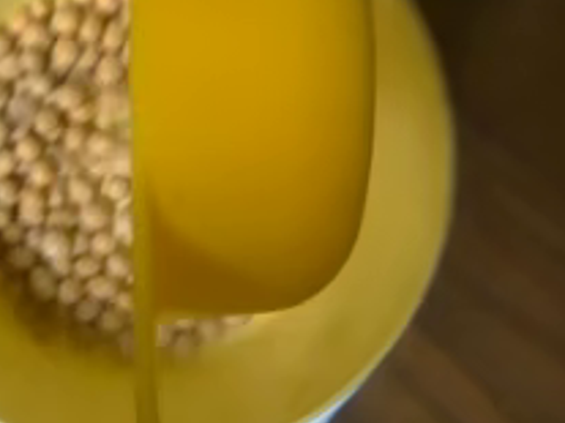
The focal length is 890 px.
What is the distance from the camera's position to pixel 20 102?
0.199 meters

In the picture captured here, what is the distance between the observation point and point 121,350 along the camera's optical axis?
210 millimetres

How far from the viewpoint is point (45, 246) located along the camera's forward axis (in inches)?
8.03

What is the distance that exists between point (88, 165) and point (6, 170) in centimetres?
2.0

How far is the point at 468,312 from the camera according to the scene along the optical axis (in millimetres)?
276

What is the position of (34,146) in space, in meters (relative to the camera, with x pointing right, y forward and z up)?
(-0.058, 0.201, 0.015)

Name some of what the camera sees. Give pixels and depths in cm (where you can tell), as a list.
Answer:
- beans (39, 148): 20.2 cm
- bowl (405, 189): 19.0 cm
- yellow scoop (252, 94)

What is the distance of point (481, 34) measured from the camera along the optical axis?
273mm

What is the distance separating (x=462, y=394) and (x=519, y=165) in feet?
0.231

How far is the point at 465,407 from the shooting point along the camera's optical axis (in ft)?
0.909

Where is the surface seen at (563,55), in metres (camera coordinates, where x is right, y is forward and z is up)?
(0.080, 0.279, 0.045)

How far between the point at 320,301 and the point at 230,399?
1.24 inches

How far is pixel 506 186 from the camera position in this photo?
0.907ft

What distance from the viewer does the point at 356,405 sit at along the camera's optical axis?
270mm
